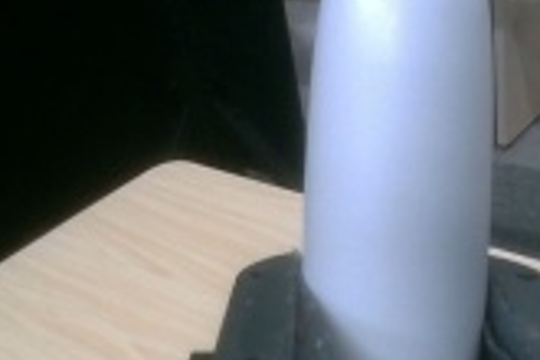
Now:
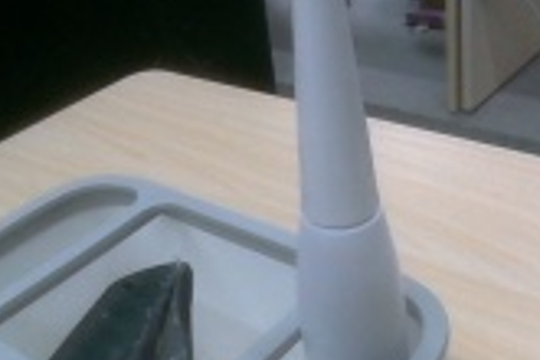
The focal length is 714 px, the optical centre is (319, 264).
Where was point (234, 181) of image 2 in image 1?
hidden
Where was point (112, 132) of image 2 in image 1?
[134, 241]
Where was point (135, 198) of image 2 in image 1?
out of view
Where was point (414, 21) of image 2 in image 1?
hidden
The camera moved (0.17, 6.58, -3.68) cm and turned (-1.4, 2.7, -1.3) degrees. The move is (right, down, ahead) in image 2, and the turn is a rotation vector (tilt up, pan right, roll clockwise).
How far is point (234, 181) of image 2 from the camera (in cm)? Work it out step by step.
In image 1: hidden, so can't triangulate
Estimated depth ≈ 44.8 cm
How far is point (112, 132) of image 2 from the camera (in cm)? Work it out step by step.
In image 1: (134, 241)
Lens distortion: small
Without the rotation = (134, 241) rotated by (1.4, -2.7, 1.3) degrees = (98, 218)
Shift in y = 218 - 132 = 86 px
Pixels from centre = 218 - 264 = -46 px
Depth = (focal length * move down - pixels from centre * move ahead) / shift = (714 * 6.58 - (-46) * (-3.68)) / 86 = (4698.12 - 169.28) / 86 = 4528.84 / 86 = 52.7 cm
